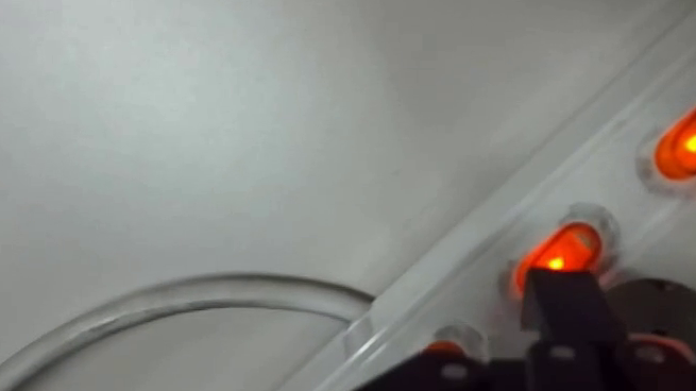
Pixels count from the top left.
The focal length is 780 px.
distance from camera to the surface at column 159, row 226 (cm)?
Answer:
23.2 cm.
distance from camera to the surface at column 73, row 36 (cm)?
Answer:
22.2 cm.
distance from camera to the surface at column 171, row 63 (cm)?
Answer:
22.1 cm.
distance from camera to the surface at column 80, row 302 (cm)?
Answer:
23.9 cm.
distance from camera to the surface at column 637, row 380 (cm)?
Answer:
11.5 cm.
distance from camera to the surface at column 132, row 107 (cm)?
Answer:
22.5 cm.
